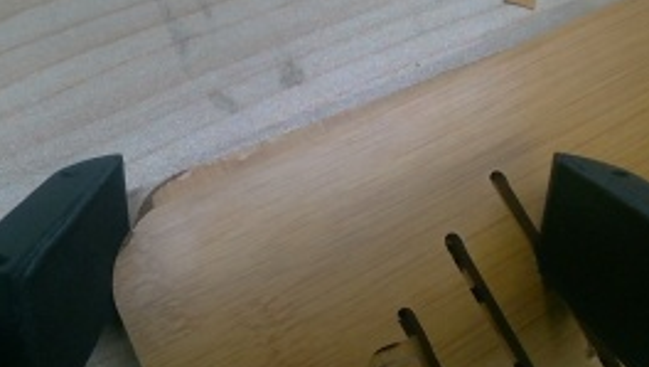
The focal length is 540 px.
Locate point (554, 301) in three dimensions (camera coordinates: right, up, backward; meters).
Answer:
(0.038, -0.019, -0.093)

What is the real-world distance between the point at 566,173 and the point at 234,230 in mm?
53

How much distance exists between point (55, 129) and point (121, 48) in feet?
0.075

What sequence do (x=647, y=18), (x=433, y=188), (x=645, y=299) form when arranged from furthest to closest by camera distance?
(x=647, y=18), (x=433, y=188), (x=645, y=299)

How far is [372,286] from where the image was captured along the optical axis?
88 mm

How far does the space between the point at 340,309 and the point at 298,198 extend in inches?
0.75

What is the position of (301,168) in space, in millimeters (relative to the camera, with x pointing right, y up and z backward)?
(-4, 3, -92)

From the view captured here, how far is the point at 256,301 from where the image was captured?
8.4 cm

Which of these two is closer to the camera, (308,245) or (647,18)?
(308,245)

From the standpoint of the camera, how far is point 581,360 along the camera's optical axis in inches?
3.56

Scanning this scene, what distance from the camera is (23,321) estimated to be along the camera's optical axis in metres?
0.060

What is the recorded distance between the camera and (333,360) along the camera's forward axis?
0.084 metres

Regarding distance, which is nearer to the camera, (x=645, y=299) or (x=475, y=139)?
(x=645, y=299)

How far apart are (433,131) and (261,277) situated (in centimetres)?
4.0

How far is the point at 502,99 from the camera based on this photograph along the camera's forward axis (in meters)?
0.102

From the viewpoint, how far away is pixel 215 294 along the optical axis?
0.084 meters

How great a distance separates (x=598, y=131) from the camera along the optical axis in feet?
0.343
